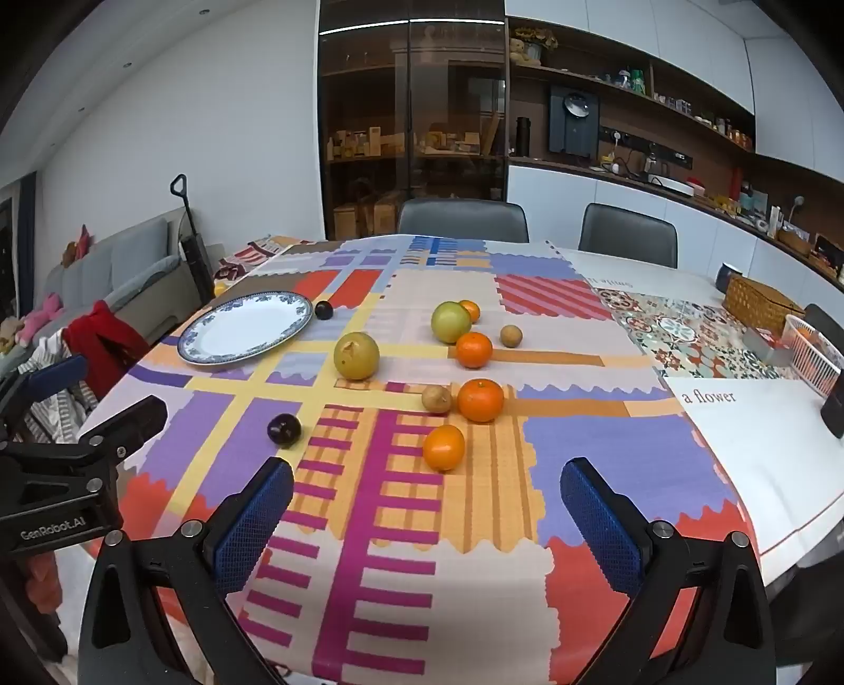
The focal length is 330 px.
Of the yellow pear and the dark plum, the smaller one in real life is the dark plum.
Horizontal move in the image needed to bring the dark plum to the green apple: right.
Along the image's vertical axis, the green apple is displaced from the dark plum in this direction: up.
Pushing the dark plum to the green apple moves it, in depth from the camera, farther
